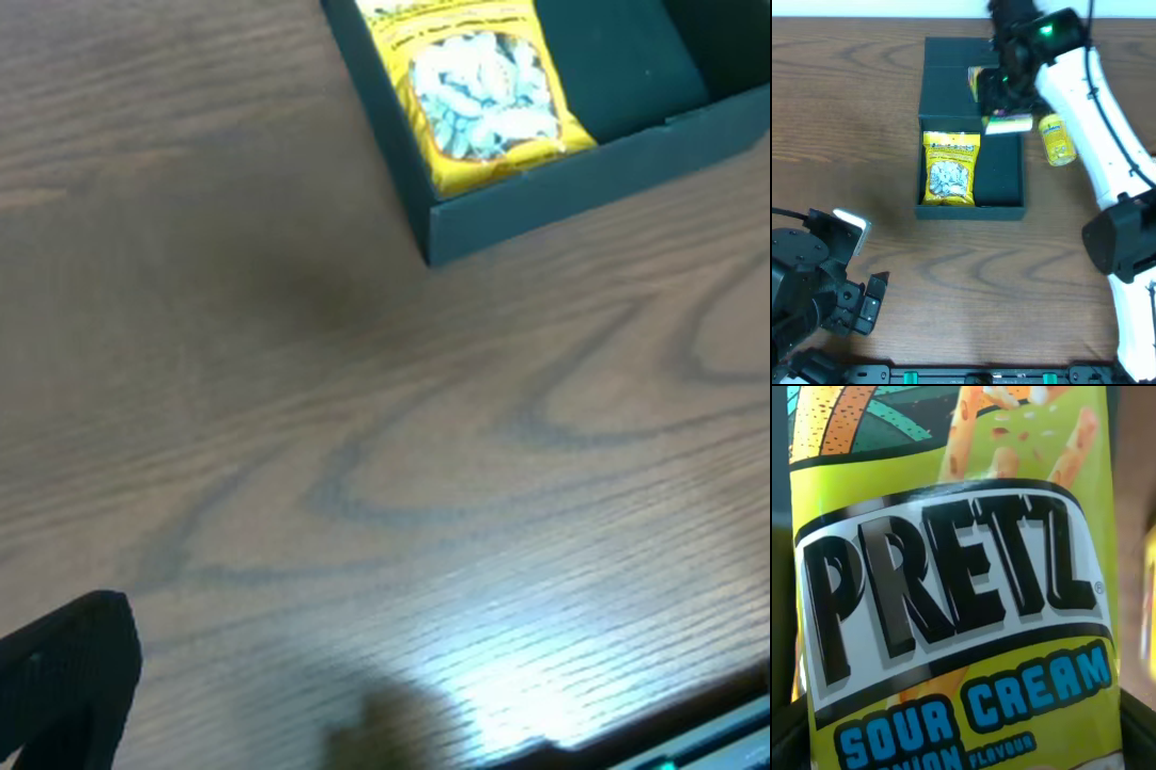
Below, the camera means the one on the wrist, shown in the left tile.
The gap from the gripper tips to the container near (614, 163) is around 0.298m.
